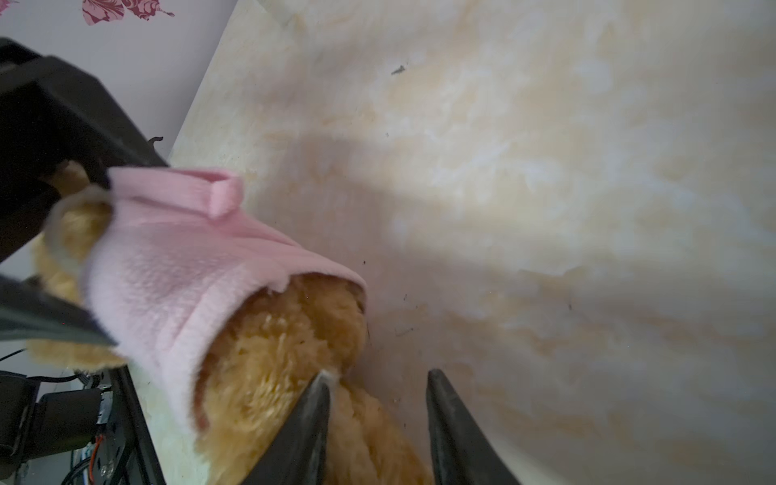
the small pink tube seen at [224, 195] forward separation from the fingertips along the approach axis (centimeters): 5.9
lateral correction for the small pink tube seen at [224, 195]: left
TCP lateral offset to the hem seen at [189, 357] (centimeters; positive means right): -5.9
Aim at the small pink tube seen at [224, 195] image vertical direction: up
in-hand camera vertical offset from the gripper's centerline to the hem seen at [189, 357] (centimeters; positive means up): 1.4
